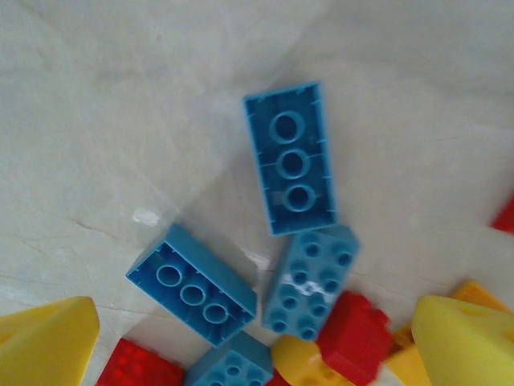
Q1. To point the jaws dead-on at the red lego at (354, 341), how much should they move horizontally and vertically in the gripper's frame?
A1. I'd say 5.3 cm to the right and 7.0 cm down.

Q2. Where is the blue lego at (306, 287) left-right relative to the gripper fingers, and how far?
A2. For the blue lego at (306, 287): 2.7 cm to the right.

Q3. Operator question: is the blue brick at (177, 271) to the gripper's left in this view? Yes or no?
A3. yes

